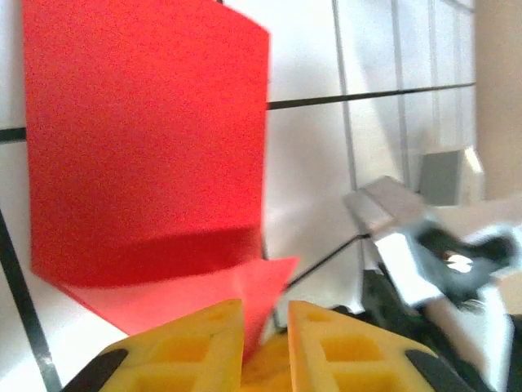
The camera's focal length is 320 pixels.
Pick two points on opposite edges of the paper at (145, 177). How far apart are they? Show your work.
Real size ≈ 10.0 cm
Endpoints: (29, 182), (265, 173)
Size in pixels = √((265 − 29)² + (182 − 173)²) = 236 px
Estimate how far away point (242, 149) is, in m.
0.16
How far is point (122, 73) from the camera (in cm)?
11.4
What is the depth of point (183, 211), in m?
0.13
